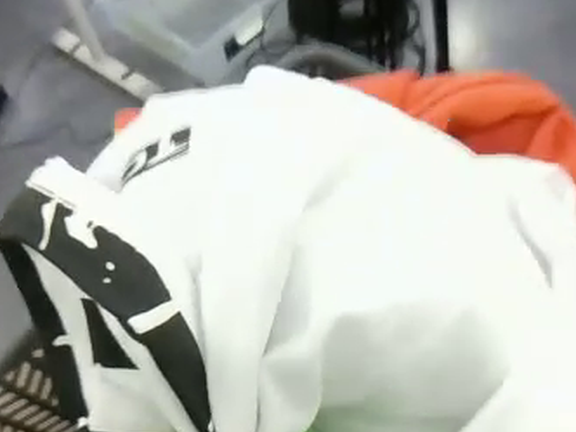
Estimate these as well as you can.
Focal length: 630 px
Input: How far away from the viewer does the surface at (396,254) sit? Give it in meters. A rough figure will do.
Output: It's 0.12 m away.
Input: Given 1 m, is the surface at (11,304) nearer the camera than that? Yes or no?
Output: no
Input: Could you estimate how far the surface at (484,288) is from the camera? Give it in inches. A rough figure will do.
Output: Depth: 5 in.
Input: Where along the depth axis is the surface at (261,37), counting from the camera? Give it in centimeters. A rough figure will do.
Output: Approximately 175 cm.
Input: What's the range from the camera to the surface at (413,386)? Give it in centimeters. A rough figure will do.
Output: Estimated at 12 cm.
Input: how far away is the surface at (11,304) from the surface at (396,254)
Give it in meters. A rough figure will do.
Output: About 1.52 m, straight-line.
